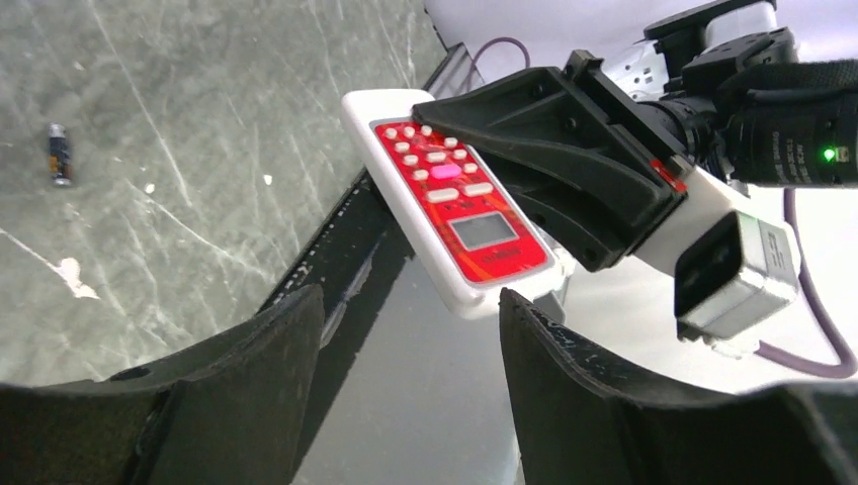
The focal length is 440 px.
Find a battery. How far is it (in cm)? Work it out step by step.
Position in the image: (58, 141)
Endpoints: (58, 124), (60, 186)
Size in the image = √((60 - 58)² + (186 - 124)²) = 62 px
Actual size ≈ 4.2 cm
Depth = focal length · actual size / size in the image = 440 · 4.2 / 62 = 29.8 cm
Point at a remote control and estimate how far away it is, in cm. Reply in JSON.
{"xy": [484, 253], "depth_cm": 17.1}
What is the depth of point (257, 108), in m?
0.42
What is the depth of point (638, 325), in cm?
149.9
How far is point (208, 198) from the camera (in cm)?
37.4
